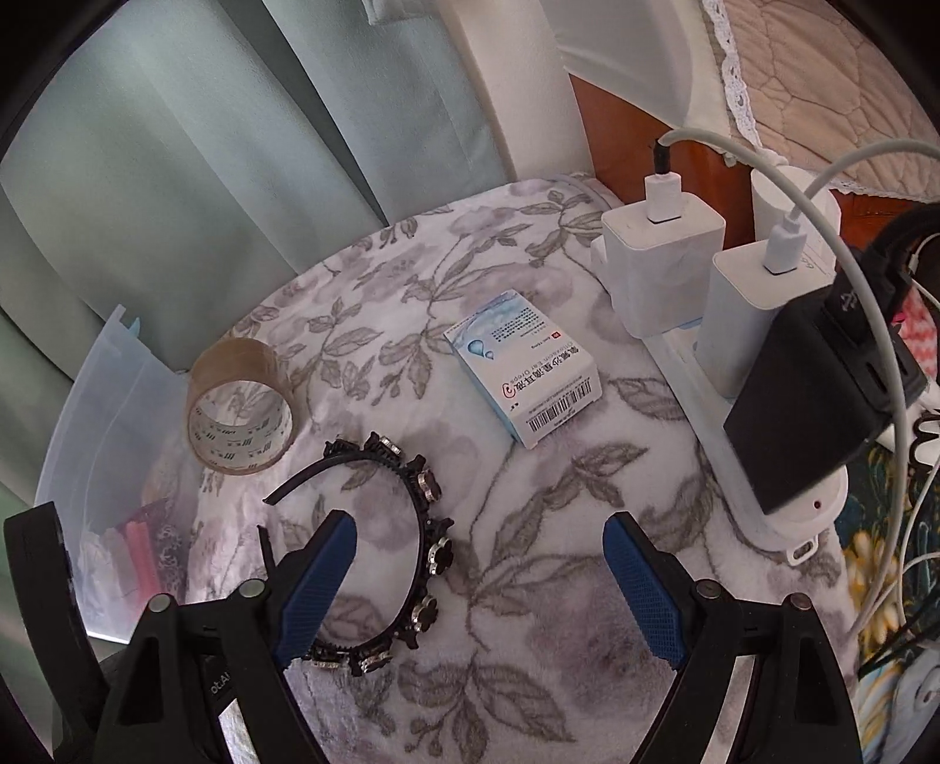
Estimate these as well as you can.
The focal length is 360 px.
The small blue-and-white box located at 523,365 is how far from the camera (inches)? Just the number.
6.3

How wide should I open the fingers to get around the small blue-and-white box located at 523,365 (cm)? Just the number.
4.8

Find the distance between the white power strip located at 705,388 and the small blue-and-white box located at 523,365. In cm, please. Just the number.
8.0

